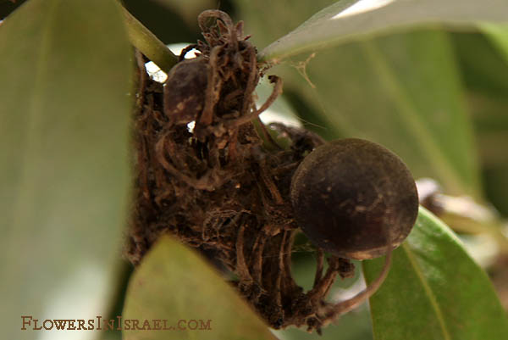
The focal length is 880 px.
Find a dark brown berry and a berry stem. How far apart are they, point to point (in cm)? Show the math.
Dark brown berry: at (355, 197), depth: about 8.0 cm
Berry stem: at (364, 292), depth: about 8.7 cm
Offset in the image plane: about 1.0 cm
Depth offset = 8.7 - 8.0 = 0.7 cm
Straight-line distance = sqrt(offset in the image plane^2 + depth offset^2) = sqrt(1.0^2 + 0.7^2) = 1.2 cm
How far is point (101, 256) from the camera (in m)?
0.063
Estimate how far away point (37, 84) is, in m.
0.071
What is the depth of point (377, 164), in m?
0.081
